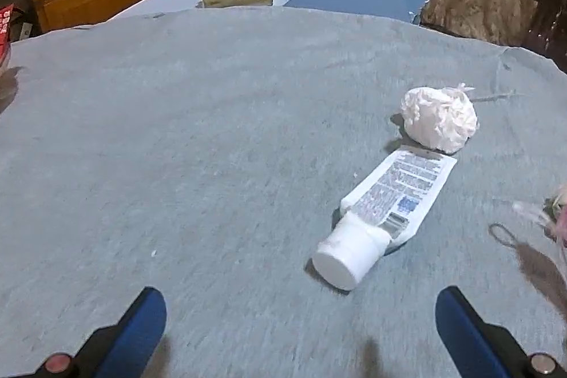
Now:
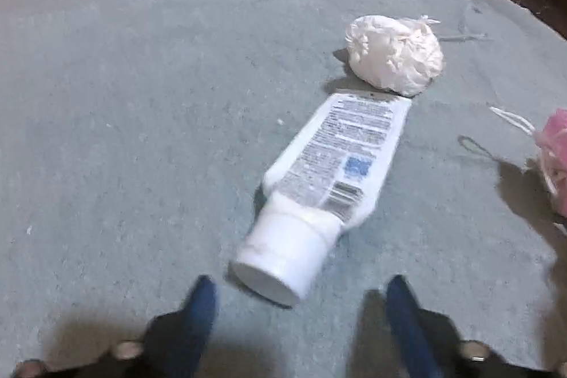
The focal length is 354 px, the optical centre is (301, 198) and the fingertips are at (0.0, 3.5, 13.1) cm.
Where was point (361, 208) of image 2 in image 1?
[405, 232]
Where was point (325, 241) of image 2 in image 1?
[378, 248]
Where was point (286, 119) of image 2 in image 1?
[360, 173]
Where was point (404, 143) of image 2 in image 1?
[448, 189]
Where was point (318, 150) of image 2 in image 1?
[381, 189]
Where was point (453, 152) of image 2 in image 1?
[487, 196]
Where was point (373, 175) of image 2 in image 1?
[418, 211]
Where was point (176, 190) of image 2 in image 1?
[281, 225]
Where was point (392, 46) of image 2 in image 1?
[438, 115]
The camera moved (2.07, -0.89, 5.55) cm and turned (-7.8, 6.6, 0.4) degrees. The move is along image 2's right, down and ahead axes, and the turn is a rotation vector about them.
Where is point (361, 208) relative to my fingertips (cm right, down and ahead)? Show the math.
In image 1: (405, 232)
Lens distortion: too large to triangulate
Depth by eye ≈ 13.7 cm
Right of the camera = (x - centre x) * depth / focal length = (361 - 301) * 13.7 / 354 = 2.3 cm
Down from the camera = (y - centre y) * depth / focal length = (208 - 198) * 13.7 / 354 = 0.4 cm
Offset = (right, down, depth) - fingertips = (2.3, 0.4, 13.7) - (0.0, 3.5, 13.1) = (2.3, -3.1, 0.6) cm
If I closed now, would that point be between the fingertips? no
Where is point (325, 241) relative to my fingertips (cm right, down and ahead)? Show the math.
In image 1: (378, 248)
Lens distortion: too large to triangulate
Depth by eye ≈ 12.6 cm
Right of the camera = (x - centre x) * depth / focal length = (325 - 301) * 12.6 / 354 = 0.9 cm
Down from the camera = (y - centre y) * depth / focal length = (241 - 198) * 12.6 / 354 = 1.5 cm
Offset = (right, down, depth) - fingertips = (0.9, 1.5, 12.6) - (0.0, 3.5, 13.1) = (0.9, -2.0, -0.5) cm
If I closed now, would that point be between the fingertips? no
